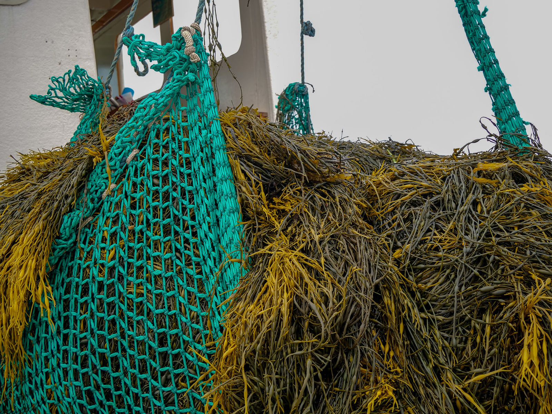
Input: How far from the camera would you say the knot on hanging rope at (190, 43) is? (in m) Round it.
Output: Around 2.7 metres
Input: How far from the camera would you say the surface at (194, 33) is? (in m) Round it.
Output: Around 2.7 metres
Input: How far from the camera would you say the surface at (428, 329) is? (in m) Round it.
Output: Around 2.5 metres
